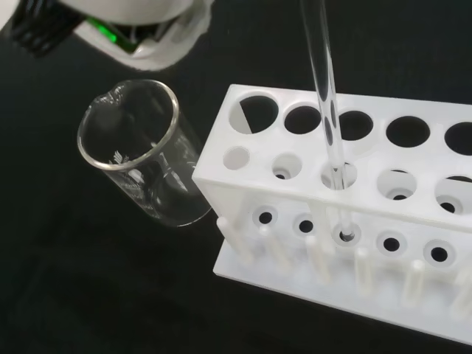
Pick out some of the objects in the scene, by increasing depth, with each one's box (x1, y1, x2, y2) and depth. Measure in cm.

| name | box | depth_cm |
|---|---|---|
| white test tube rack | [193, 85, 472, 344] | 29.5 |
| clear glass beaker | [77, 80, 210, 226] | 31.9 |

